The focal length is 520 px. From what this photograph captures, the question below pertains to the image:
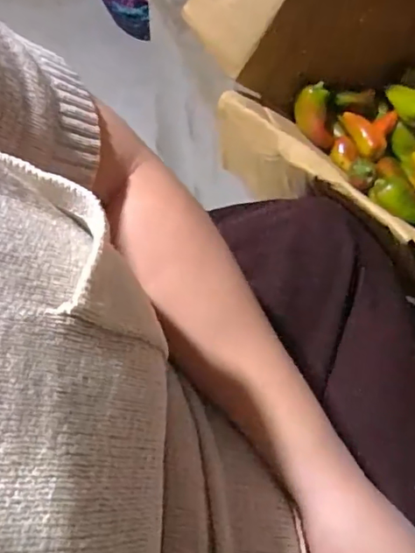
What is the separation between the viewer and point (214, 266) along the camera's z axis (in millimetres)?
307

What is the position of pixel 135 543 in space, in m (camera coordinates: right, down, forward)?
(-0.022, 0.083, 0.167)

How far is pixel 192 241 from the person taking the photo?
0.305 meters

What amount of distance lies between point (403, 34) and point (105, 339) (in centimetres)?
71.2

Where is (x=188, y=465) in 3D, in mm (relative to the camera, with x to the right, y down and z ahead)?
(-9, 94, 263)

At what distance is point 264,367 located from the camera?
302mm

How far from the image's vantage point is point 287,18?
75.6 centimetres

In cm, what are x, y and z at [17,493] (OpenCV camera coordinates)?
(-4.8, 5.5, 13.6)

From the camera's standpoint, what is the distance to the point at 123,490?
167 mm

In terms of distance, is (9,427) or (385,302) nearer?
(9,427)

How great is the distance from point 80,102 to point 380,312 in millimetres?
331

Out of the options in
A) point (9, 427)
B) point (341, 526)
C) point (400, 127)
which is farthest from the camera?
point (400, 127)

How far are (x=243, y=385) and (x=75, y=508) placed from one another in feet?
0.523

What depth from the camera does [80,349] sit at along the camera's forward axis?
0.163 metres

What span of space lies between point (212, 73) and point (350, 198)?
0.681m

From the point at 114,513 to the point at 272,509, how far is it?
16.1cm

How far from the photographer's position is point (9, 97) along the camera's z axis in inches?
8.77

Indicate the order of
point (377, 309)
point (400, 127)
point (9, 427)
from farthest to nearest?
point (400, 127) → point (377, 309) → point (9, 427)

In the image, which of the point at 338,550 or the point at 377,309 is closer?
the point at 338,550

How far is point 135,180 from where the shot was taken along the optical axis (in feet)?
0.944

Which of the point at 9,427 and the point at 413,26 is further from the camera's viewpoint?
the point at 413,26

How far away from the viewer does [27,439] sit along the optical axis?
14.0 cm
